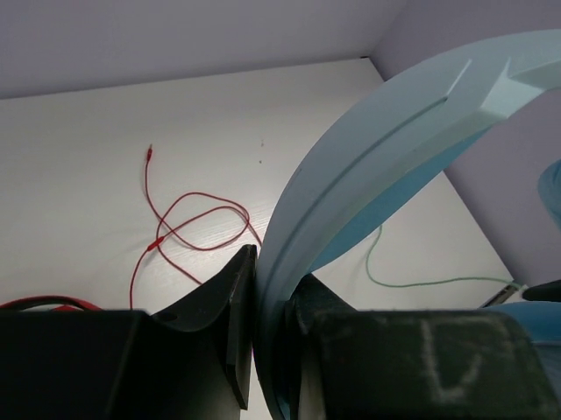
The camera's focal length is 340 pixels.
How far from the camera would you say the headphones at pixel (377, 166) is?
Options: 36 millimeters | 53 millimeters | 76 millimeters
76 millimeters
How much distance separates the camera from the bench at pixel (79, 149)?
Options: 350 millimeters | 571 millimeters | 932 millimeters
571 millimeters
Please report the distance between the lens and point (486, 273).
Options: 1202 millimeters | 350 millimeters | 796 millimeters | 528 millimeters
796 millimeters
